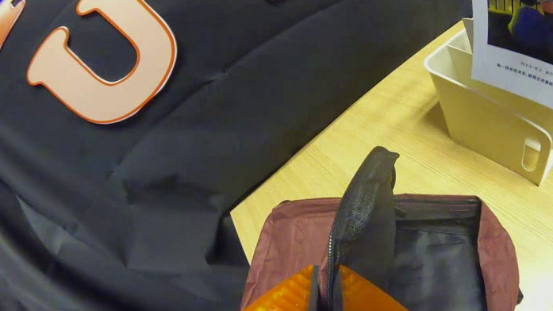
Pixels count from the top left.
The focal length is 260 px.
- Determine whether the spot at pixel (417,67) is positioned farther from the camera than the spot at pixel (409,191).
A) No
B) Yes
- B
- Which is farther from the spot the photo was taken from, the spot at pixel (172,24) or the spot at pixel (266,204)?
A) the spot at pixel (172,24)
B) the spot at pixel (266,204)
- B
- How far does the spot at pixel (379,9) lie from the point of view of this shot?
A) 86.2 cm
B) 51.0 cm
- B
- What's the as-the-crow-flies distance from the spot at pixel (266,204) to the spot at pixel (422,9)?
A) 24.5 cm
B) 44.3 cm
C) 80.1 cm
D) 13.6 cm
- C
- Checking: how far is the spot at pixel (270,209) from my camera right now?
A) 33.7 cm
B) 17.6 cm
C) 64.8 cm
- C
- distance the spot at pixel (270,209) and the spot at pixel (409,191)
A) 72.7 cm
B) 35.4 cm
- B
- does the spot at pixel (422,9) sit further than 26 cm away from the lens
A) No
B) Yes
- B
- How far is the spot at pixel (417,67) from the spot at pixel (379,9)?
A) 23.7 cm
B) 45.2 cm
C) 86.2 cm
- A
